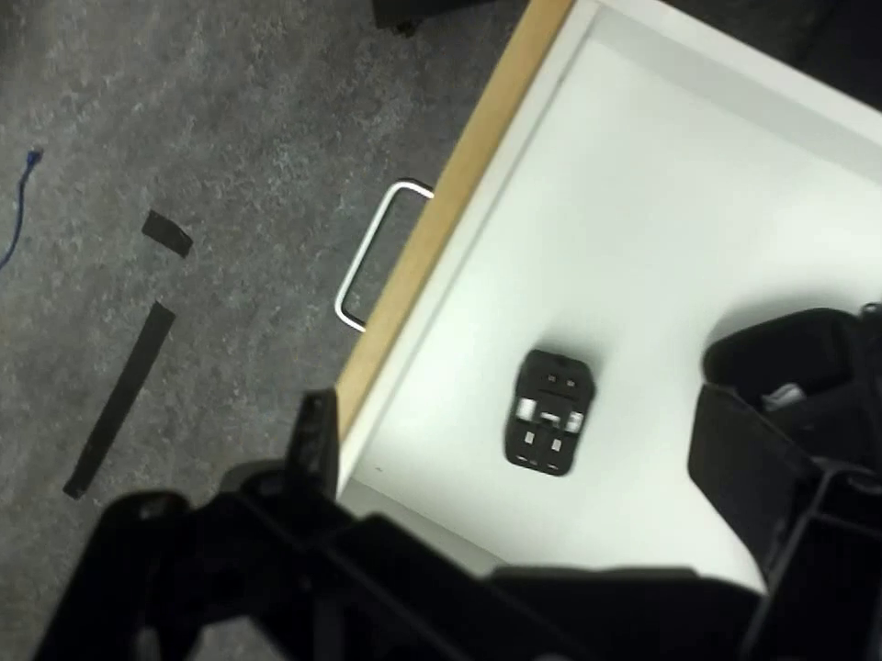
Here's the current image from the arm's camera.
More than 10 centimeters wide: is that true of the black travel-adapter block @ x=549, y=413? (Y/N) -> N
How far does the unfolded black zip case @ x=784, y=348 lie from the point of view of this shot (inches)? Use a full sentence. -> Seen from the camera, the unfolded black zip case @ x=784, y=348 lies at a depth of 17.6 inches.
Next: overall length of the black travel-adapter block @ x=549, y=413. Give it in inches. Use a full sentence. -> Based on the photo, the length of the black travel-adapter block @ x=549, y=413 is estimated at 3.3 inches.
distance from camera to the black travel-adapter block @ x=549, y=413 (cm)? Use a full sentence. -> From the lens, the black travel-adapter block @ x=549, y=413 is about 46.4 centimeters away.
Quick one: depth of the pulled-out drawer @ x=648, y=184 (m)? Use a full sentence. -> The distance between the lens and the pulled-out drawer @ x=648, y=184 is 0.452 meters.
